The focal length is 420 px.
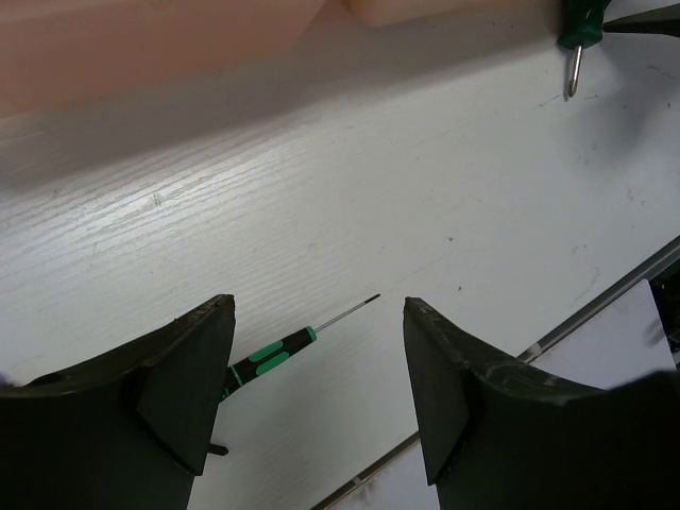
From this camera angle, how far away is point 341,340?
10.20 inches

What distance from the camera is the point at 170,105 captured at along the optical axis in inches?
9.10

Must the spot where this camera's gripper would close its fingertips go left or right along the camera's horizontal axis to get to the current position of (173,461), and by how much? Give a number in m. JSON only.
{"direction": "left", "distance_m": 0.031}

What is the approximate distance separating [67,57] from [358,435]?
25.1 cm

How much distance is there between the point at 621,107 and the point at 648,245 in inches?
4.66

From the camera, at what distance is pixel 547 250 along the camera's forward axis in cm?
31.4

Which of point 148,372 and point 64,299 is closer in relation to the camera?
point 148,372

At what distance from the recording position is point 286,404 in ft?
0.810

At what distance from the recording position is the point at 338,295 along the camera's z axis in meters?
0.259

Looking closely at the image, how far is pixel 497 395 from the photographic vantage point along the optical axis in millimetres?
65

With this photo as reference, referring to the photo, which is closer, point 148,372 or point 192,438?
point 148,372

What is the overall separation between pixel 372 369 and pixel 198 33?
21.0 cm

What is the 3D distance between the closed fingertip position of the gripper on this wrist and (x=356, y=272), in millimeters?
116

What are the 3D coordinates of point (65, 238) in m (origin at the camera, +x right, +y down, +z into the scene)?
(-0.137, -0.011, 0.213)

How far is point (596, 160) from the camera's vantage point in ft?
1.092

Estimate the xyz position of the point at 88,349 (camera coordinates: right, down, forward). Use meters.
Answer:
(-0.126, 0.047, 0.215)

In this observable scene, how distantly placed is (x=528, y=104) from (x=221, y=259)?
0.830 ft

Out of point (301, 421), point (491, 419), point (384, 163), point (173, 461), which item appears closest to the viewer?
point (491, 419)

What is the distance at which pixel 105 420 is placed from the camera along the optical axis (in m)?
0.068

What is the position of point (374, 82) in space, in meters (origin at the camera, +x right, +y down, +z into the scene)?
(0.028, -0.116, 0.272)

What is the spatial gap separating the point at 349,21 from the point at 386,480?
0.968 ft

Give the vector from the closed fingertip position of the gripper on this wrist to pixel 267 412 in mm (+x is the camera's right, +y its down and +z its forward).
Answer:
(-32, 73, 94)

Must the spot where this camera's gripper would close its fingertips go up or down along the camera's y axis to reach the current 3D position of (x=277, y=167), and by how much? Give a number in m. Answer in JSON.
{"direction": "up", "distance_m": 0.072}

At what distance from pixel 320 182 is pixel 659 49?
0.339 meters

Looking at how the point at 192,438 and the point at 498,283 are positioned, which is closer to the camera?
the point at 192,438

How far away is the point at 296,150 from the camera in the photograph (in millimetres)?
254

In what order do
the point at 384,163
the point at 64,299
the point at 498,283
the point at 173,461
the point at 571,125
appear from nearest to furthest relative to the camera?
the point at 173,461 < the point at 64,299 < the point at 384,163 < the point at 498,283 < the point at 571,125
